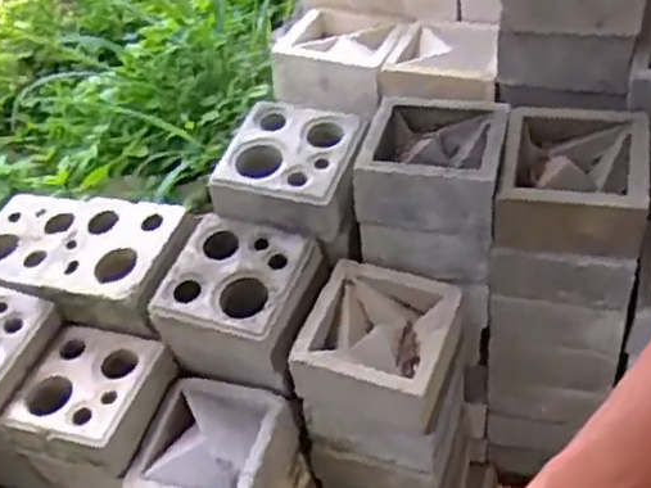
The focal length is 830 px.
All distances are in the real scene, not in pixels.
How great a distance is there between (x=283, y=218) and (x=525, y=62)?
0.46 metres

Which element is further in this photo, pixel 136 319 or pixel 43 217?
pixel 43 217

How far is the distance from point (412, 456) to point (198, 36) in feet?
4.90

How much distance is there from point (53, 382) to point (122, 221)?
271 mm

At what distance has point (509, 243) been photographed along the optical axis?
121.6 centimetres

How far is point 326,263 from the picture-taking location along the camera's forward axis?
1294 millimetres

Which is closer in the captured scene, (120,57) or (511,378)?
(511,378)

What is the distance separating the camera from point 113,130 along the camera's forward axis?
2231mm

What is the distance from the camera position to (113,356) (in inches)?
51.20

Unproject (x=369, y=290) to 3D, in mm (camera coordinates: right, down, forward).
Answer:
(67, 72, 1274)

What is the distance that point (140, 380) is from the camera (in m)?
1.24

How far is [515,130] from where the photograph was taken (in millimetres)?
1284

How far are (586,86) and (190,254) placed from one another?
0.67m

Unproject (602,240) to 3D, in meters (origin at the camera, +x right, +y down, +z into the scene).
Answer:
(0.392, -0.005, 1.177)

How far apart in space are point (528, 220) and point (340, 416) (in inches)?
15.63

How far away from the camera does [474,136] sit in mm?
1310

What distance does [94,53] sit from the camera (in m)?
2.32

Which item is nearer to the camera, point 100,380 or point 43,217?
point 100,380

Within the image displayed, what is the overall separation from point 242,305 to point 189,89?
1.32 meters

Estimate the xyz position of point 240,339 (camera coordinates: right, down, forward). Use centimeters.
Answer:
(-12.5, 14.1, 122.2)

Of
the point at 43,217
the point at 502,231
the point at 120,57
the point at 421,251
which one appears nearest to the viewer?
the point at 502,231

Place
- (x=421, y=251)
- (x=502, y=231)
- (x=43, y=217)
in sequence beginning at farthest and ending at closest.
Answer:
1. (x=43, y=217)
2. (x=421, y=251)
3. (x=502, y=231)

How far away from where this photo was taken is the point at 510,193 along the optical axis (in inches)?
47.03
